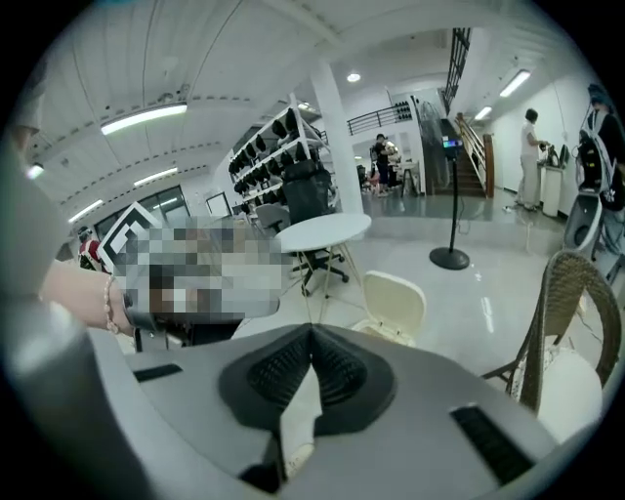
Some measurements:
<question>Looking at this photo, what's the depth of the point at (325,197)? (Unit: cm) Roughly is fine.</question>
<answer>136 cm</answer>
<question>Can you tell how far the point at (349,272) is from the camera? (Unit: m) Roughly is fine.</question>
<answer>1.42 m</answer>
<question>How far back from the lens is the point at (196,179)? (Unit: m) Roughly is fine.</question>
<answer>3.83 m</answer>
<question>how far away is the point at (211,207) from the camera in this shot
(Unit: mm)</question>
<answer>2234 mm</answer>
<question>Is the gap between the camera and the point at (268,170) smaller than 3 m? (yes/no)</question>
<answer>yes</answer>
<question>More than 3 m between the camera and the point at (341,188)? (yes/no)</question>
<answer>no</answer>
